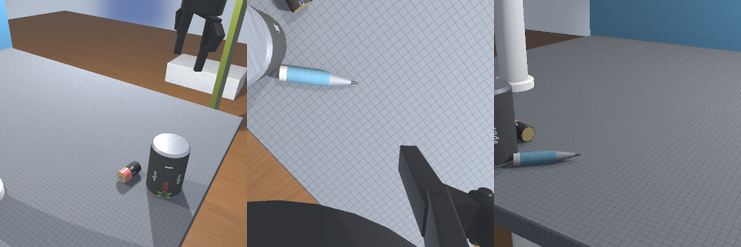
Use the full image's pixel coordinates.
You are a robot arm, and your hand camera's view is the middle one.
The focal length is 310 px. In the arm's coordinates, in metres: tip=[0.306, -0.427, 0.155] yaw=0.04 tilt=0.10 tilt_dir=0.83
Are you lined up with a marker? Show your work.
Marker: at (311, 77)
Spot straight below the gripper: (322, 86)
Gap right in the image ≈ -0.013 m
Gap up in the image ≈ 0.014 m
Image right, in the arm's axes = (cos(yaw), sin(yaw)) = (cos(0.04), sin(0.04)) = (0.999, 0.040)
Image up, in the arm's axes = (-sin(yaw), cos(yaw)) = (-0.040, 0.999)
Move = gap right × image right + gap up × image up = -0.013 × (0.999, 0.040) + 0.014 × (-0.040, 0.999) = (-0.014, 0.013) m
Target = tip + move = (0.306, -0.427) + (-0.014, 0.013) = (0.292, -0.414) m
Distance to move = √((-0.014)² + 0.013²) = 0.019 m
Lined up (within 0.02 m)? 0.019 < 0.02, so yes
